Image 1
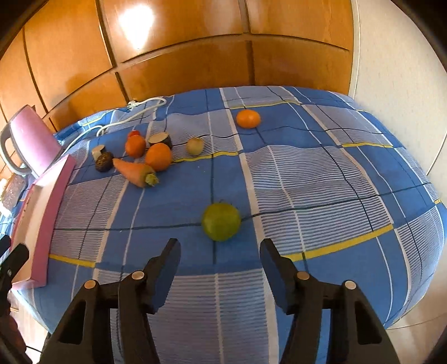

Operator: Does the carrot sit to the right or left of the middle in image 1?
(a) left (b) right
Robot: a
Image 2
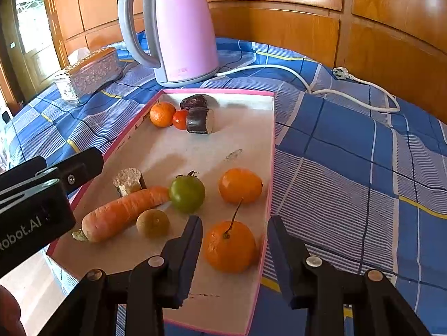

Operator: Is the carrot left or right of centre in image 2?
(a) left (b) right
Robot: a
